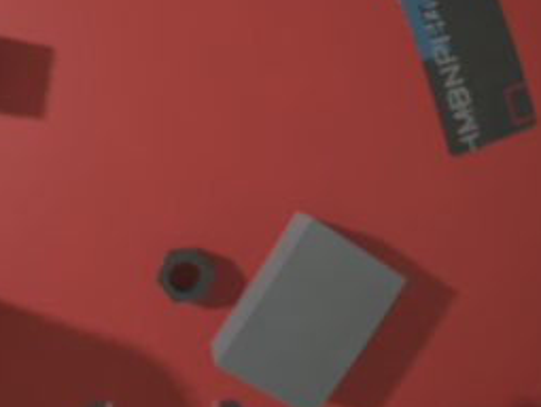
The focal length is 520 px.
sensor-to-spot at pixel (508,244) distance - 23.0 cm
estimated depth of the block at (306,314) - 18.7 cm
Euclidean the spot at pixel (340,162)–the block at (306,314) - 6.3 cm
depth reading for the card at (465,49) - 21.8 cm
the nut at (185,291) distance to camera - 19.6 cm
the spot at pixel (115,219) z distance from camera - 19.6 cm
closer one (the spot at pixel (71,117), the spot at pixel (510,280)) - the spot at pixel (71,117)
